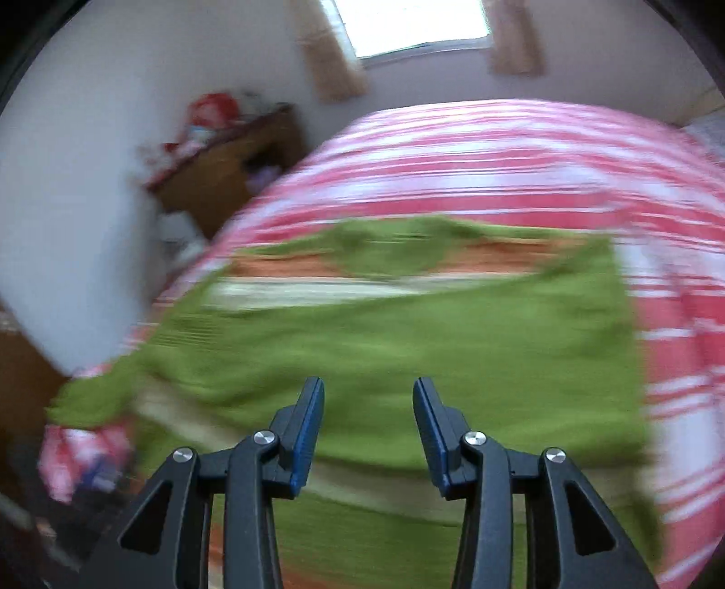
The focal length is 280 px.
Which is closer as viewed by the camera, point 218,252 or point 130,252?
point 218,252

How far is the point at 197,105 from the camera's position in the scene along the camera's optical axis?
1425 mm

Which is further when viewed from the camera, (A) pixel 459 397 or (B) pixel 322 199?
(B) pixel 322 199

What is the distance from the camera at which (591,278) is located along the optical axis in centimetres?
15.6

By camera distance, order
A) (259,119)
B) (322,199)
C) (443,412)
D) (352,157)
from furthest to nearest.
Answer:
1. (259,119)
2. (352,157)
3. (322,199)
4. (443,412)

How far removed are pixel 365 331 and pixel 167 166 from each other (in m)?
1.71

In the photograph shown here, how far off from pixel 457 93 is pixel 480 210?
1.80m

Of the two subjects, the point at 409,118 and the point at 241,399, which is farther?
the point at 409,118

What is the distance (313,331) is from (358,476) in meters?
0.11

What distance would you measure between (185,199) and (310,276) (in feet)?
5.07

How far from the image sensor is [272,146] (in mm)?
1730

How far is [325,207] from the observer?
0.37 meters

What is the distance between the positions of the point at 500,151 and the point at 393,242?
0.30 m

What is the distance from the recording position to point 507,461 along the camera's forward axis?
0.06 meters

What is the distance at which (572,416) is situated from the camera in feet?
0.34

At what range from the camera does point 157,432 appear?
0.546 feet

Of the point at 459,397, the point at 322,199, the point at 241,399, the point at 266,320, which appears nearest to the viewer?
the point at 459,397

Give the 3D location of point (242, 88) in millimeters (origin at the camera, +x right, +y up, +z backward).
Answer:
(-969, 1701, -1671)

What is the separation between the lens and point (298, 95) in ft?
5.64

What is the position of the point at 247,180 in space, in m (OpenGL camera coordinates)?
(-0.683, 0.694, -1.482)

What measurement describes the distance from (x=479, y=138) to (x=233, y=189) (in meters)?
1.38

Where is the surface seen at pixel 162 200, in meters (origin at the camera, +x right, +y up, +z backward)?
(-1.262, 0.619, -1.363)

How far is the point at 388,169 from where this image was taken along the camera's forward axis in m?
0.42
